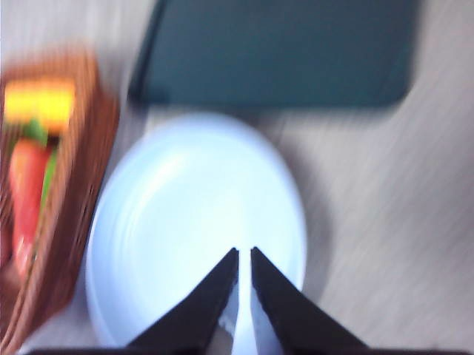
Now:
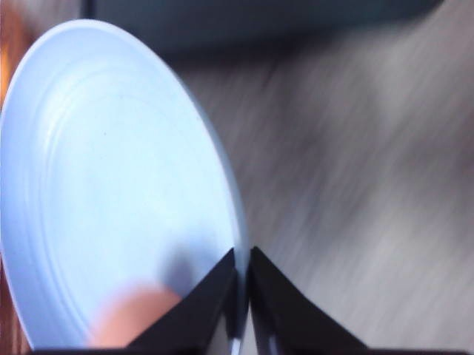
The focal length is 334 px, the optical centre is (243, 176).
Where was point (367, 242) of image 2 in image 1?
[351, 244]
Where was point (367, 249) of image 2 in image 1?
[350, 250]
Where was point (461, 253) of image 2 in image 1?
[418, 254]
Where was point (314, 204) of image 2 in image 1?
[312, 213]
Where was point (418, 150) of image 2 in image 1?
[393, 179]
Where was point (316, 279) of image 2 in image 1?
[306, 274]
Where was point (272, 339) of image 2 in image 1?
on the gripper
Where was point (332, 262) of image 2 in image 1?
[321, 259]
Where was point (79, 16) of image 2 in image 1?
[139, 54]
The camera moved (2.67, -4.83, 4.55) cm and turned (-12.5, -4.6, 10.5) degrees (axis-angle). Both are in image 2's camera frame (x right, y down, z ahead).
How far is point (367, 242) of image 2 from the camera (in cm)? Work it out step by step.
In image 1: (351, 244)
Lens distortion: small
With the camera's turn undone = (351, 244) rotated by (12.5, 4.6, -10.5) degrees = (384, 148)
Parallax in y = 148 − 242 = -94 px
Pixels from centre = 148 − 176 = -28 px
Depth = (focal length × move down − pixels from centre × move ahead) / parallax = (334 × (-4.83) − (-28) × 4.55) / (-94) = (-1613.22 − (-127.4)) / (-94) = -1485.82 / (-94) = 15.8 cm
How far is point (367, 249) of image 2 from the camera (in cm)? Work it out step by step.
In image 1: (350, 250)
Lens distortion: small
With the camera's turn undone = (350, 250) rotated by (12.5, 4.6, -10.5) degrees = (383, 154)
Parallax in y = 154 − 249 = -95 px
Pixels from centre = 154 − 176 = -22 px
Depth = (focal length × move down − pixels from centre × move ahead) / parallax = (334 × (-4.83) − (-22) × 4.55) / (-95) = (-1613.22 − (-100.1)) / (-95) = -1513.12 / (-95) = 15.9 cm
